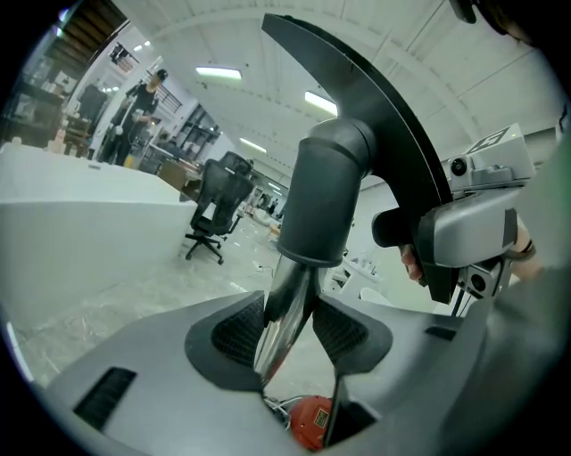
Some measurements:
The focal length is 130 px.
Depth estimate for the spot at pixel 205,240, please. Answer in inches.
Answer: Close to 57.4 in.
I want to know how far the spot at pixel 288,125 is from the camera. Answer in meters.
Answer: 2.889 m, roughly.
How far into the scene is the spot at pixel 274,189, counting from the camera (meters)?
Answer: Close to 4.702 m.
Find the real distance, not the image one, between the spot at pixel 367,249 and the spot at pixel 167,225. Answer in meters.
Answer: Close to 2.819 m.
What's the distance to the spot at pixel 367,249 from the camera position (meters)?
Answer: Its depth is about 2.275 m.
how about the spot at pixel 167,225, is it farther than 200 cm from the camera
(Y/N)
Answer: N
